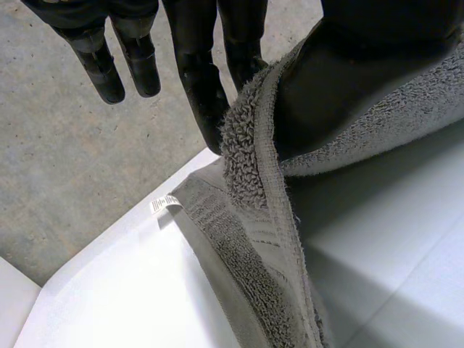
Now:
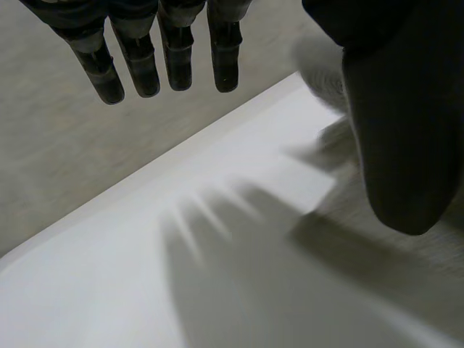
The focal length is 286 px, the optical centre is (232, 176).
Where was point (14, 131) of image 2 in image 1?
[54, 162]
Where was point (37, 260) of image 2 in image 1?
[98, 268]
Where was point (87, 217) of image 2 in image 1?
[129, 228]
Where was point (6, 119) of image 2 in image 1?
[46, 152]
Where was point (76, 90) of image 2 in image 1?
[102, 119]
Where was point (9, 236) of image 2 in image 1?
[57, 255]
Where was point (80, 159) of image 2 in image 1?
[111, 180]
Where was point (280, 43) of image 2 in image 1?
[273, 55]
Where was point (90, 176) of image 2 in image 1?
[122, 194]
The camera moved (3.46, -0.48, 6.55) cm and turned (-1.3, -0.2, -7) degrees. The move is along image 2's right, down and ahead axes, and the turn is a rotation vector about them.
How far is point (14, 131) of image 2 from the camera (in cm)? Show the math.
Match in image 1: (54, 162)
Lens distortion: small
Corrected for the turn = (54, 162) rotated by (1.3, 0.2, 7) degrees = (58, 134)
Parallax in x = 58 − 14 = 44 px
Pixels from centre = 58 − 232 = -174 px
Depth = (focal length × move right − pixels from centre × move ahead) ÷ parallax = (286 × 3.46 − (-174) × 6.55) ÷ 44 = (989.56 − (-1139.7)) ÷ 44 = 2129.26 ÷ 44 = 48.4 cm
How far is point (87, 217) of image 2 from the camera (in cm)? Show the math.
Match in image 1: (129, 228)
Lens distortion: small
Corrected for the turn = (129, 228) rotated by (1.3, 0.2, 7) degrees = (125, 208)
Parallax in x = 125 − 87 = 38 px
Pixels from centre = 125 − 232 = -107 px
Depth = (focal length × move right − pixels from centre × move ahead) ÷ parallax = (286 × 3.46 − (-107) × 6.55) ÷ 38 = (989.56 − (-700.85)) ÷ 38 = 1690.41 ÷ 38 = 44.5 cm
